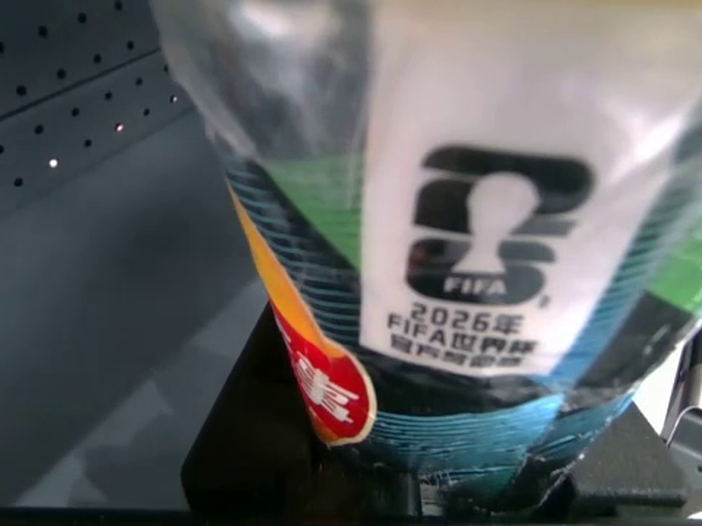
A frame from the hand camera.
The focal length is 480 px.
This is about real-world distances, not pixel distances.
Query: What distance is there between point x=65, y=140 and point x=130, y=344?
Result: 15.2cm
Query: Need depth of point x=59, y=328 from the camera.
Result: 25.0cm
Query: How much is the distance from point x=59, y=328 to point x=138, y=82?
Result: 18.4cm
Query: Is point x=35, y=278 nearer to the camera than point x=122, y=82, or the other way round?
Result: point x=35, y=278
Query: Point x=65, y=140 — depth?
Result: 31.0cm
